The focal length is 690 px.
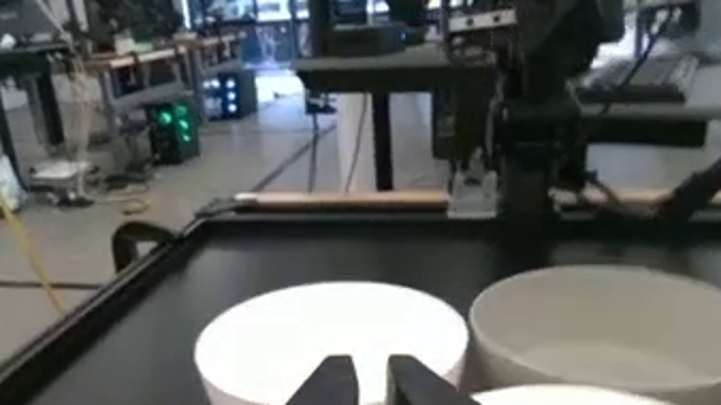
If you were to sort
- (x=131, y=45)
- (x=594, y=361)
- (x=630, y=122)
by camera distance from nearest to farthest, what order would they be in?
(x=594, y=361) < (x=630, y=122) < (x=131, y=45)

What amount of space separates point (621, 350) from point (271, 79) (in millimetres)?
5351

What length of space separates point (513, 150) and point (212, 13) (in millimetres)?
5010

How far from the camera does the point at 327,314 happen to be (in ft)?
1.505

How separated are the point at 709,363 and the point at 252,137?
500.4 centimetres

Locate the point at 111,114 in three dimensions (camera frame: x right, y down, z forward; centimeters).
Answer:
(-167.1, -59.1, 459.3)

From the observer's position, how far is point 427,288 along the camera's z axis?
0.612 meters

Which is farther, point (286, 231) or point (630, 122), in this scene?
point (630, 122)

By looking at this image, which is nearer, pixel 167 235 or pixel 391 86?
pixel 167 235

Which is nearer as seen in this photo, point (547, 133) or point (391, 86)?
point (547, 133)

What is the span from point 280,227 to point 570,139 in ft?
1.069

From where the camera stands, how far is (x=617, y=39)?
515 mm

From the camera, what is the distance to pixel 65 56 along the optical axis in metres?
4.188

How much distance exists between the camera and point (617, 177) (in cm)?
95.2

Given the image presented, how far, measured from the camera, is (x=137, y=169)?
15.599 ft

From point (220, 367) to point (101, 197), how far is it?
4.176 m

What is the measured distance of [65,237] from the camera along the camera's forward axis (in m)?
3.561

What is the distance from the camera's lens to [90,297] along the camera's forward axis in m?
0.594

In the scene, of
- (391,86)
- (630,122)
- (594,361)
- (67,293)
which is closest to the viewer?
(594,361)

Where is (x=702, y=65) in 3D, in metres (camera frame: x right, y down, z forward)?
(0.655, -0.260, 1.406)

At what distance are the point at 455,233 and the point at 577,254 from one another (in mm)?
133

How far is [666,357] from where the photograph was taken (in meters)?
0.457

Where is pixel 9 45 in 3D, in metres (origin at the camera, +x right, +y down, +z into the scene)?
(-2.090, -0.933, 4.052)
